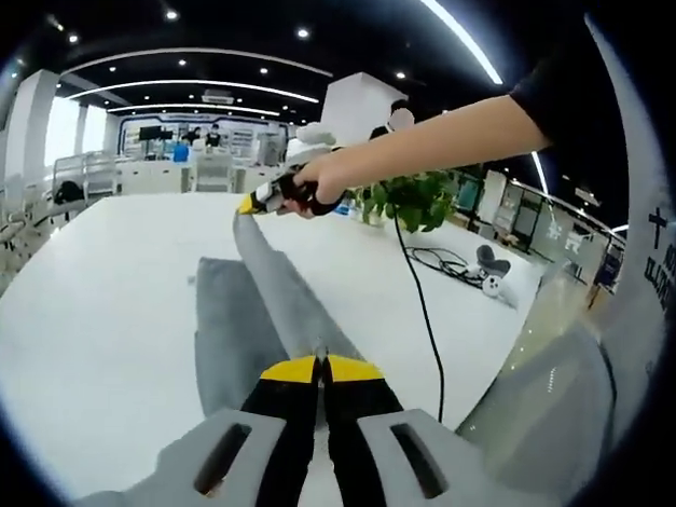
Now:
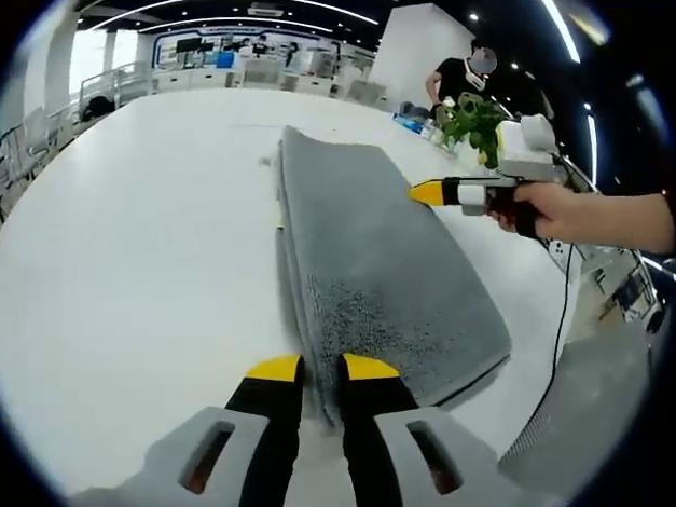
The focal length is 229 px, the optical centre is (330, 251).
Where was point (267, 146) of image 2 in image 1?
[196, 263]
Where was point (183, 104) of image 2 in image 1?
[139, 214]
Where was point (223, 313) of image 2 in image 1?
[159, 378]
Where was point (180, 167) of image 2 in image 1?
[135, 284]
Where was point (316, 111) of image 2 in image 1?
hidden
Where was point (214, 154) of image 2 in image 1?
[157, 273]
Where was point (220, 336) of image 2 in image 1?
[157, 389]
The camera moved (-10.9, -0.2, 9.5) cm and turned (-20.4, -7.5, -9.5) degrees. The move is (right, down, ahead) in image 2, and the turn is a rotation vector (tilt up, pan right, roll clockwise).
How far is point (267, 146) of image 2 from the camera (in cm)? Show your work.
Match in image 1: (196, 263)
Lens distortion: too large to triangulate
Depth ≈ 31.7 cm
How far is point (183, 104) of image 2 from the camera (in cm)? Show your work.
Match in image 1: (139, 214)
Lens distortion: too large to triangulate
Depth ≈ 45.6 cm
